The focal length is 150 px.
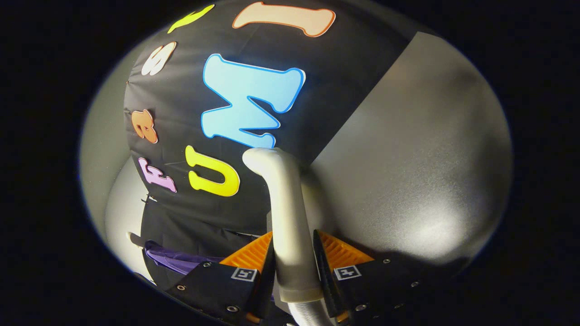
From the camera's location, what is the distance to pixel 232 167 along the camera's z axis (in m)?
0.564

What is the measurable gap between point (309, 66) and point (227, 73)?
215mm

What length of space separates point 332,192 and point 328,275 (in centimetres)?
12.2

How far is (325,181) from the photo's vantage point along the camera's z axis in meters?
0.198

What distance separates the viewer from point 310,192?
0.744ft

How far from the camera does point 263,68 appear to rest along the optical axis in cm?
28.4

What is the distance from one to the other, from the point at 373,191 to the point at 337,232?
0.071 meters

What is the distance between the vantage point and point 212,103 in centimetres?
35.8

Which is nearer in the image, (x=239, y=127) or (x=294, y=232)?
(x=294, y=232)

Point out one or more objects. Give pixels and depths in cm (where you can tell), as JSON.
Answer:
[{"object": "garment steamer", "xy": [288, 212], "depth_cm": 12.7}, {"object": "black cloth wall", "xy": [190, 112], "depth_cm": 37.9}, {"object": "plain grey wall panel", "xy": [417, 158], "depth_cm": 8.7}, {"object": "purple garment", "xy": [174, 259]}]

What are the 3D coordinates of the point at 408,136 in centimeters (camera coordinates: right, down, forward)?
(9.7, -3.2, 9.7)

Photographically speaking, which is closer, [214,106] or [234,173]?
[214,106]

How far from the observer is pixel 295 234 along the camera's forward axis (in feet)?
0.372

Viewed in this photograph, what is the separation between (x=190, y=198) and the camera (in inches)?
29.01

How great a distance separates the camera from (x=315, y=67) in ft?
0.916

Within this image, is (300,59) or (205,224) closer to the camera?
(300,59)

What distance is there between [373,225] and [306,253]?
0.213ft

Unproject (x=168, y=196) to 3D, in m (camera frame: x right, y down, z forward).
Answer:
(-0.875, 0.218, 0.739)
